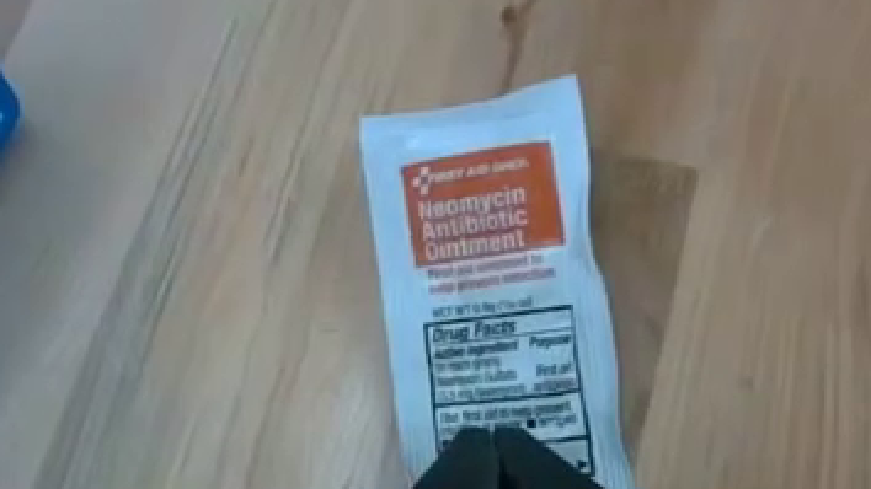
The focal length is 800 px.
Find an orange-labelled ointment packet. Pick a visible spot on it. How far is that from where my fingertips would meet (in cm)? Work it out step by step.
Where the fingertips would meet: at (497, 470), depth ≈ 11.0 cm
Orange-labelled ointment packet: at (476, 168), depth ≈ 12.2 cm
Ahead = object depth - fingertip depth = 12.2 - 11.0 = 1.2 cm
Right of the fingertips ≈ -0.2 cm
Down from the fingertips ≈ -4.4 cm
Distance = √(ahead² + right² + down²) = √(1.2² + (-0.2)² + (-4.4)²) = 4.6 cm
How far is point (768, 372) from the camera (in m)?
0.108
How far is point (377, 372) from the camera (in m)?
0.119
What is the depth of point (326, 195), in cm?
13.0
